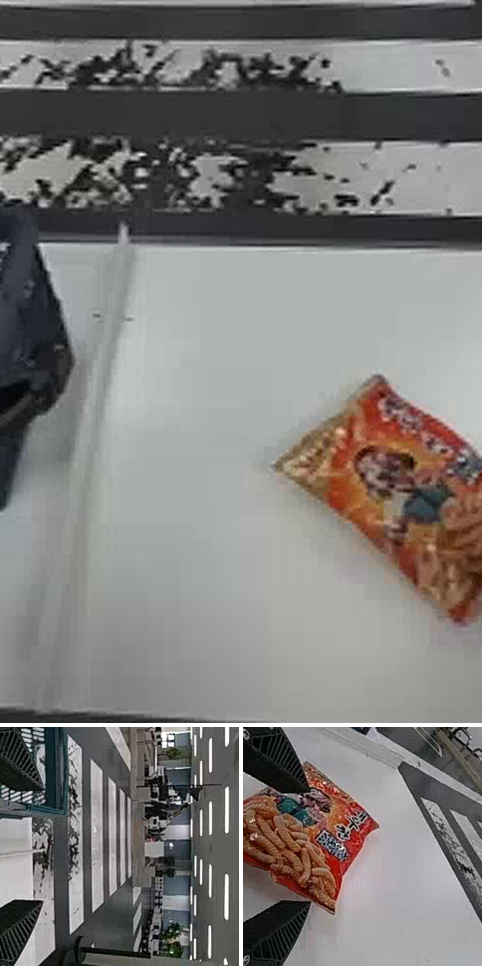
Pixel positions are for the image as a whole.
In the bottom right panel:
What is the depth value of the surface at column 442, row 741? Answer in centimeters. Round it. Roughly 713 centimeters.
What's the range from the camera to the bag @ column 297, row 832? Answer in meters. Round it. Roughly 0.25 meters.
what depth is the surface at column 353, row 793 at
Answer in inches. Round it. Roughly 19 inches.
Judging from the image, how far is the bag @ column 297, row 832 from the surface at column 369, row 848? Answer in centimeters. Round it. Roughly 17 centimeters.
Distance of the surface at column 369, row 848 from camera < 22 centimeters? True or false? False.
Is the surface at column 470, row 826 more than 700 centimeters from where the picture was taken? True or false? False.
